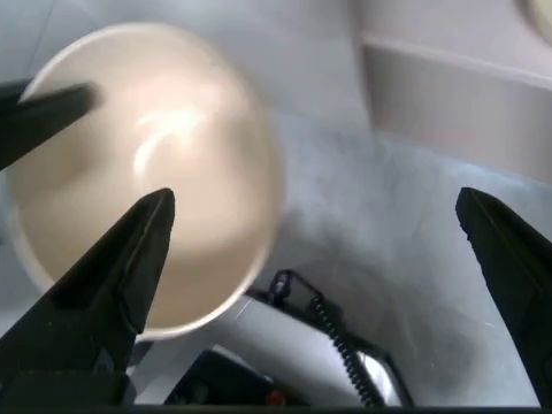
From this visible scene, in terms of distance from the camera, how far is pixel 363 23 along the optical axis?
36.5 cm

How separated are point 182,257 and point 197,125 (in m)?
0.085

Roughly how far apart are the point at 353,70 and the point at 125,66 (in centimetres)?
26.5

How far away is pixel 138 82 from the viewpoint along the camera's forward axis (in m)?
0.217

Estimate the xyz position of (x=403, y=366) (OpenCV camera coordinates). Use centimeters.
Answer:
(24.2, 30.3, 70.5)

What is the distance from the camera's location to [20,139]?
0.191 meters

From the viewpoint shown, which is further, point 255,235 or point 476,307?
point 476,307

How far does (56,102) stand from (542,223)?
729 millimetres

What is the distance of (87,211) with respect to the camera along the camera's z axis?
9.32 inches

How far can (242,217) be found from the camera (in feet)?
0.790

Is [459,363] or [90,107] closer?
[90,107]

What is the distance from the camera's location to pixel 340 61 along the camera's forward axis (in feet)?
1.282

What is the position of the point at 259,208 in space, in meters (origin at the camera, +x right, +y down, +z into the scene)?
(-0.010, 0.001, 0.234)

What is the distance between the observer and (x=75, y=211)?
0.759 feet

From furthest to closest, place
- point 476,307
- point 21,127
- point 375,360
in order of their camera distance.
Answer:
point 476,307 → point 375,360 → point 21,127

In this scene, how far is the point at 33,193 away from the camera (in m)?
0.212

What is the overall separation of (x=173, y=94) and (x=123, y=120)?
1.38 inches

